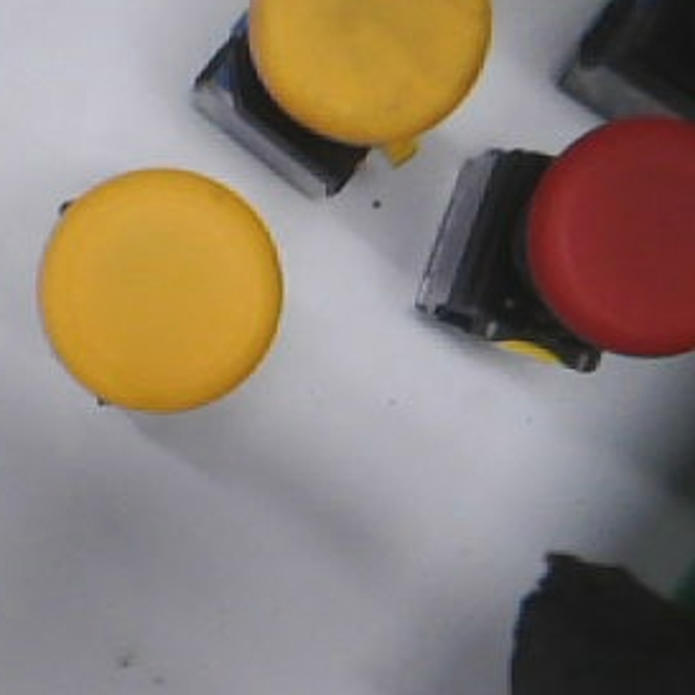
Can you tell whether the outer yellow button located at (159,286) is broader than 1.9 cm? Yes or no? yes
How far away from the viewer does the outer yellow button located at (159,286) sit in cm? 19.1 cm
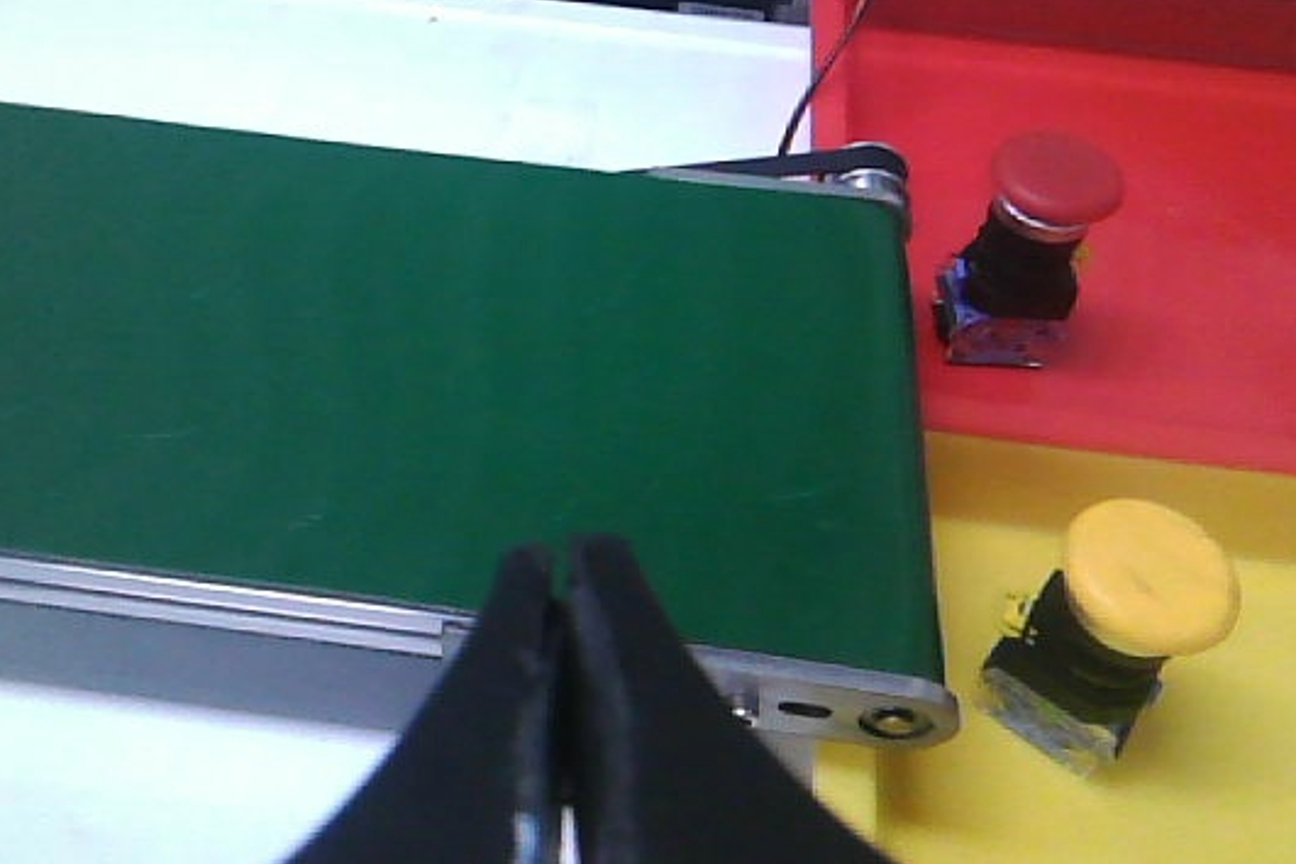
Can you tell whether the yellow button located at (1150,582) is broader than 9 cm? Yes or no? no
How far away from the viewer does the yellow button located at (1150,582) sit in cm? 26.8 cm
